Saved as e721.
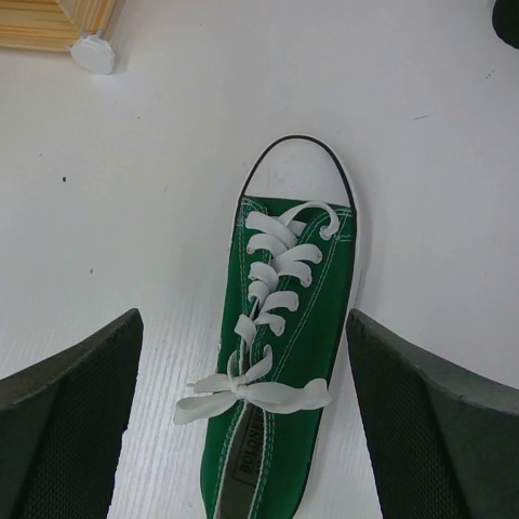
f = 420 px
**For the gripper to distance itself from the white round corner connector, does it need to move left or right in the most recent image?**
right

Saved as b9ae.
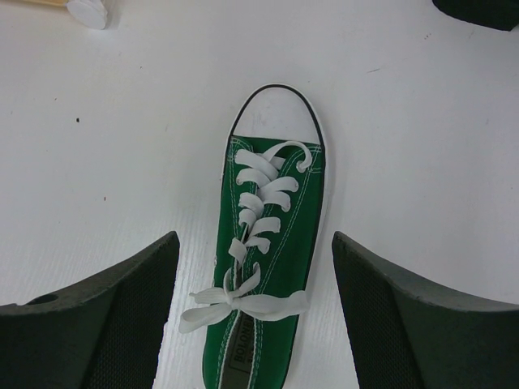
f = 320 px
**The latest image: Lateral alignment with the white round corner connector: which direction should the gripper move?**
left

